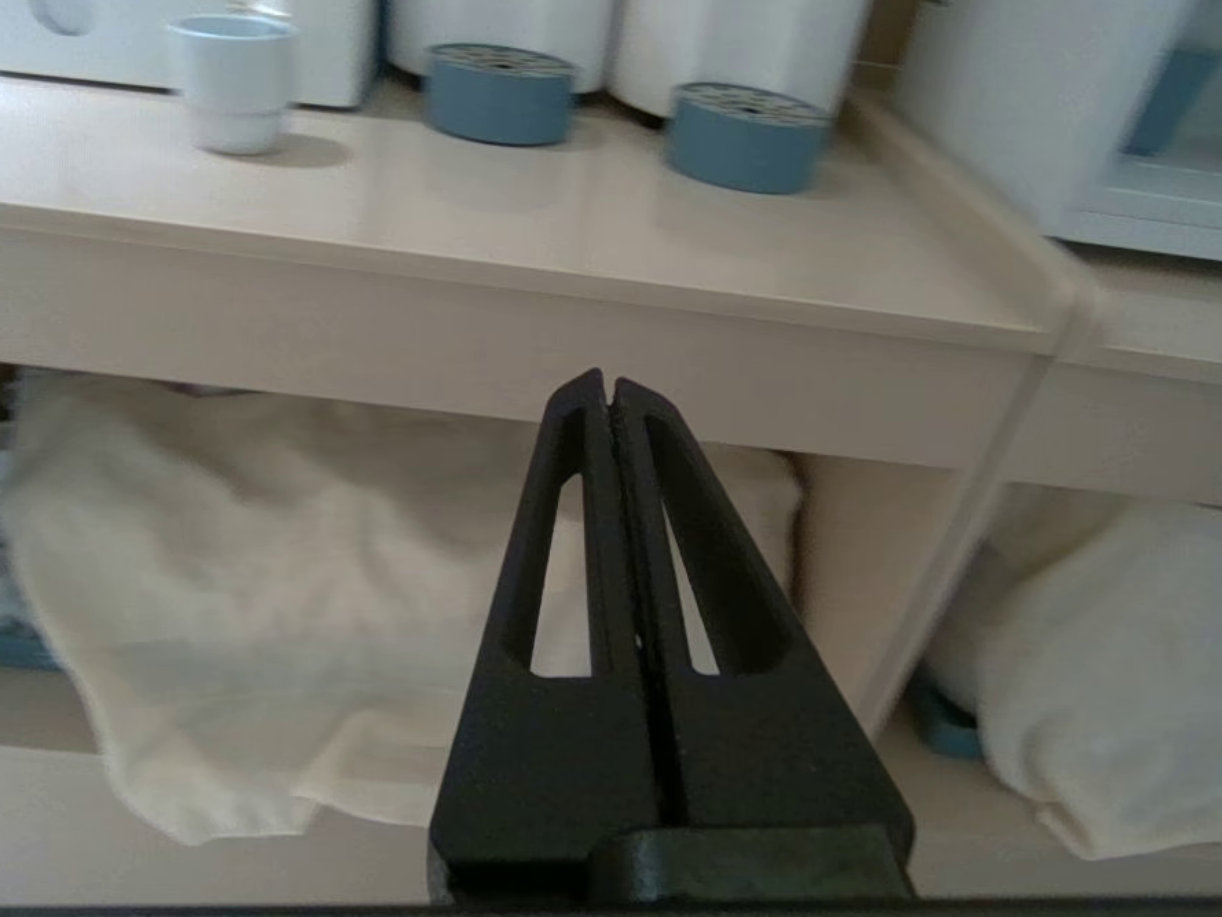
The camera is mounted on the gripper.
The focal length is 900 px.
Q: For the longest reach from an image edge to the cup, should the arm enter from the right or left edge?
a: right b: left
A: a: right
Q: Could the gripper sweep through the whole left half of the photo and hit the cup?
a: yes b: no
A: a: yes
Q: Suppose two copies of the white cloth near 259,534 slid sideways at the same speed in opposite directions. Which way, right or left, is the one that exits the photo first going?
a: right b: left
A: b: left
